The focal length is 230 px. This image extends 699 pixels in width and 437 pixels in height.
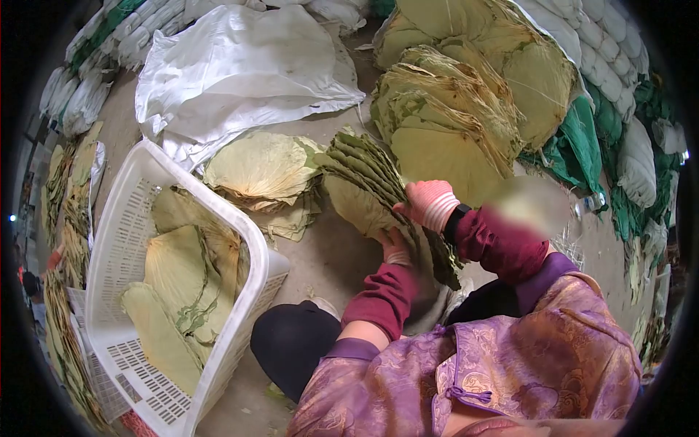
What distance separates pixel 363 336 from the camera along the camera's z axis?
333mm

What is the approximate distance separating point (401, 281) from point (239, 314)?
307 mm

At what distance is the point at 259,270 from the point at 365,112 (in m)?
0.723

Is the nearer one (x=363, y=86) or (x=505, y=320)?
(x=505, y=320)

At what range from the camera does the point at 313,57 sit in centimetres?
80.0

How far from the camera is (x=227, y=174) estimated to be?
70.0cm

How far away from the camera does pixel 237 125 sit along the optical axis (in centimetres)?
76.2

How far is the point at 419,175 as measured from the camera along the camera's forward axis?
2.404ft

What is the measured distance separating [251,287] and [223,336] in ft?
0.369

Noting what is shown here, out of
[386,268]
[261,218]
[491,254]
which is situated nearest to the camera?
[491,254]

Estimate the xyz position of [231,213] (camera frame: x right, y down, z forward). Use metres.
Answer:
(-0.208, -0.004, 0.342)

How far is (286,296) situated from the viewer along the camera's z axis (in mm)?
679

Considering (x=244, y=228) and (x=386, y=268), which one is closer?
(x=244, y=228)

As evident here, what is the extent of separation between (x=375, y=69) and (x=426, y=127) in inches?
19.50

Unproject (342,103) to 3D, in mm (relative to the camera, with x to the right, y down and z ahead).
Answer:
(-46, -444, 812)

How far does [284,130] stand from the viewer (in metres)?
0.820

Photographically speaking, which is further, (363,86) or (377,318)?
(363,86)

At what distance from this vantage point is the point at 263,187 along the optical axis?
0.666 meters

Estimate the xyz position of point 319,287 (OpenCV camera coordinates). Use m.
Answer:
(-0.111, 0.229, 0.694)

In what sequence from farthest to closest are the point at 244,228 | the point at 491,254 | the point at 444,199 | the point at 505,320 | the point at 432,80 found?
1. the point at 432,80
2. the point at 444,199
3. the point at 244,228
4. the point at 491,254
5. the point at 505,320

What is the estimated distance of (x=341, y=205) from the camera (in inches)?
26.28

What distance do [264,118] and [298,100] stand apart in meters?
0.157

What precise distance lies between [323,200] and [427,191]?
43.0 cm
